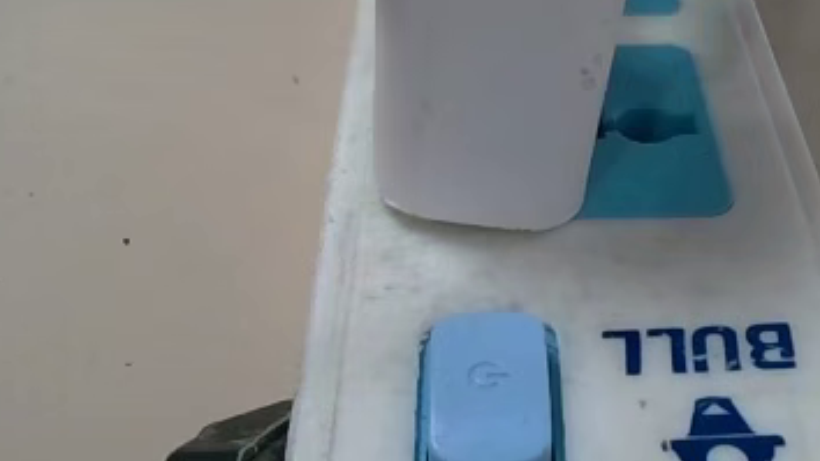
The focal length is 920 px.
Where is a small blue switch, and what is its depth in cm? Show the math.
Location: (485, 385)
Edges: (427, 404), (550, 404)
Size in the image = 550 − 427 = 123 px
Real size ≈ 1.1 cm
Depth = focal length × real size / size in the image = 920 × 1.1 / 123 = 8.2 cm
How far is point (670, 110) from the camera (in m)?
0.11
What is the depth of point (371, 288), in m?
0.09
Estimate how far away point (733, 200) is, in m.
0.10
